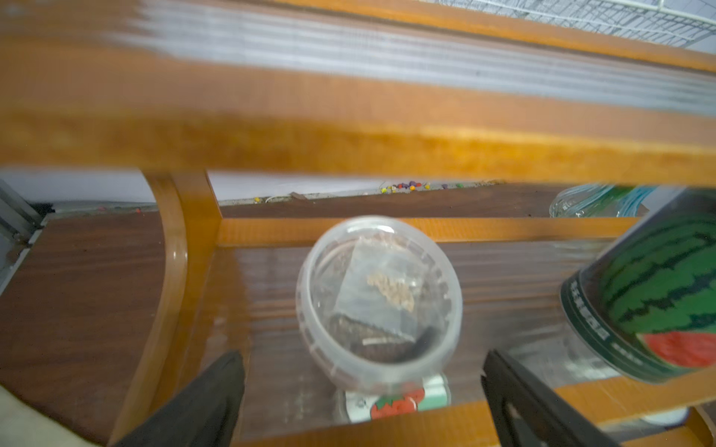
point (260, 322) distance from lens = 0.150 meters
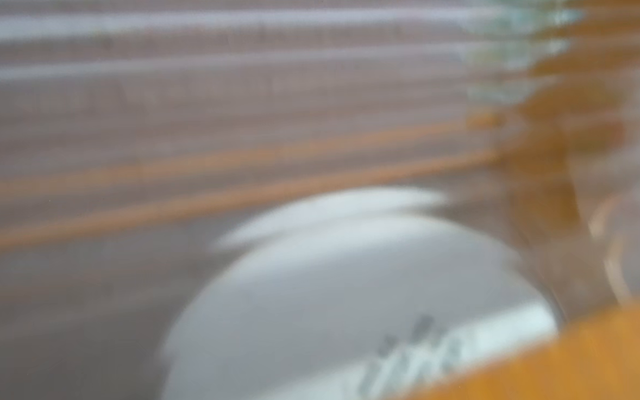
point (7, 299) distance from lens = 0.059 meters
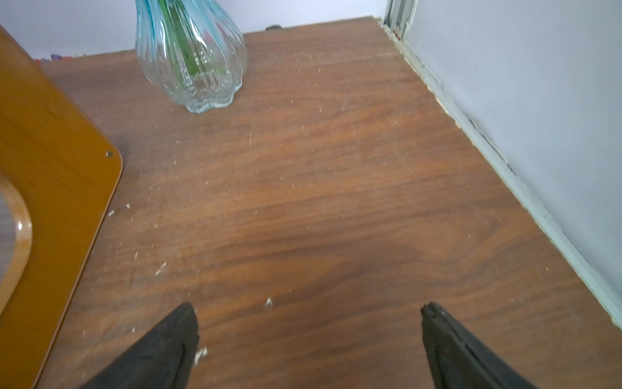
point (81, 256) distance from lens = 0.184 meters
